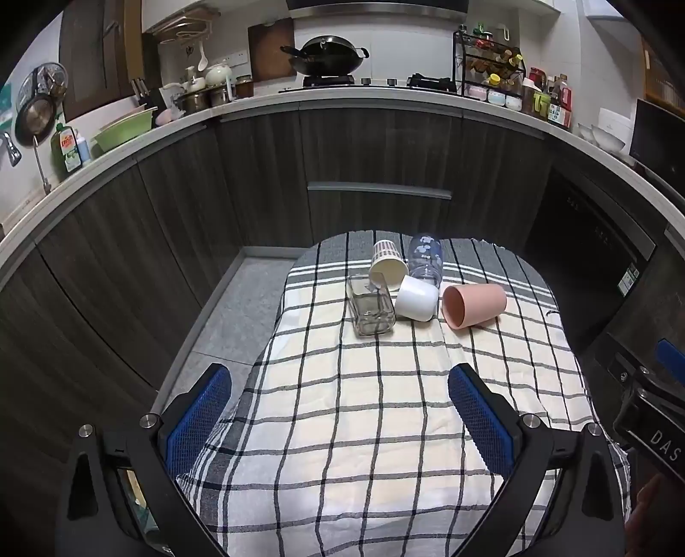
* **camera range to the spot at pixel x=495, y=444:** 6.3 centimeters
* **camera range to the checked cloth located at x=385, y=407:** 33.9 centimeters
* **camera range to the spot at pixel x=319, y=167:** 97.5 centimeters
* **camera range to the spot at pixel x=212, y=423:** 8.4 centimeters
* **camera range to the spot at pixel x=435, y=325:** 43.3 centimeters
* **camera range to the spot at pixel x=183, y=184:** 79.0 centimeters
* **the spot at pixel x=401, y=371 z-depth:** 37.9 centimeters
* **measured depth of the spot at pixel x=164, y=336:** 78.3 centimeters
